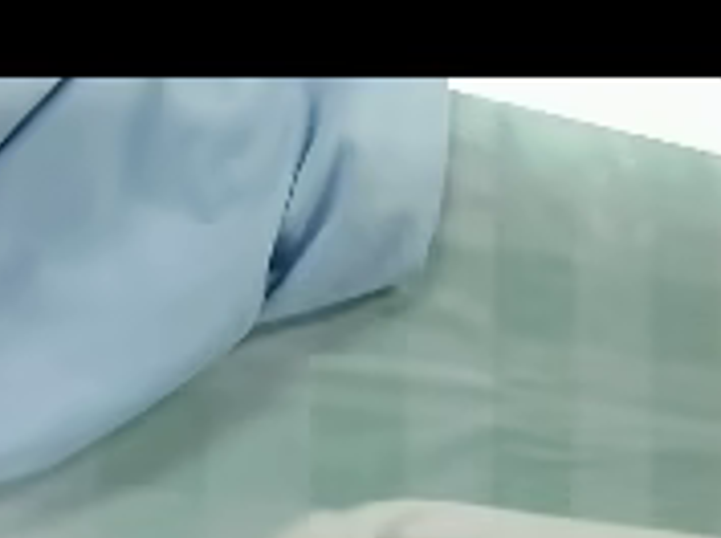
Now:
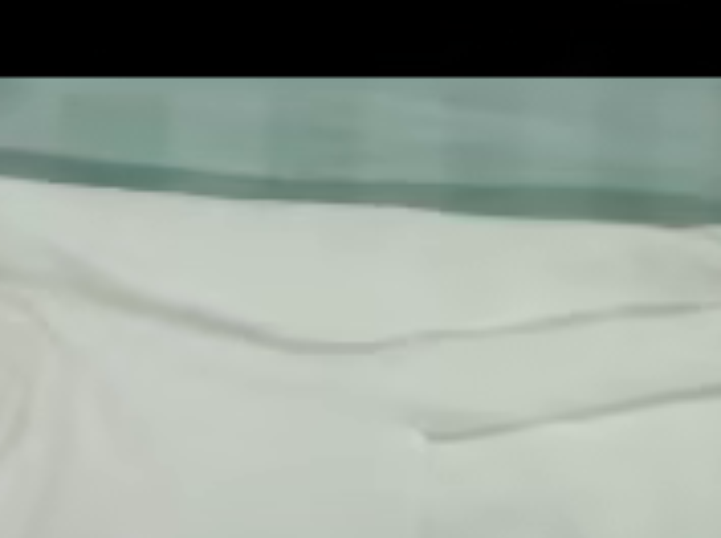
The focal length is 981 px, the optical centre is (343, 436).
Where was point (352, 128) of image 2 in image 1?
[616, 455]
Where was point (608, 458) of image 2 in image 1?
out of view
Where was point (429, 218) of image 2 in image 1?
out of view
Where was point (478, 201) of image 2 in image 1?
out of view
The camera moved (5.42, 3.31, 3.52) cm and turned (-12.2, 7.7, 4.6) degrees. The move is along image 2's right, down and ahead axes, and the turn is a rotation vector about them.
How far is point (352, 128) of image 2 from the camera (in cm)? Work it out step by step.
Match in image 1: (616, 455)
Lens distortion: small
Corrected for the turn = (616, 455) rotated by (12.2, -7.7, -4.6) degrees = (474, 229)
Disparity in x = 474 - 352 = 122 px
Pixels from centre = 474 - 343 = 131 px
Depth = (focal length × move right - pixels from centre × move ahead) / disparity = (981 × 5.42 - 131 × 3.52) / 122 = (5317.02 - 461.12) / 122 = 4855.9 / 122 = 39.8 cm
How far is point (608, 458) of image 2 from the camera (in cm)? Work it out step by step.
Match in image 1: out of view, so can't triangulate
Depth ≈ 44.7 cm
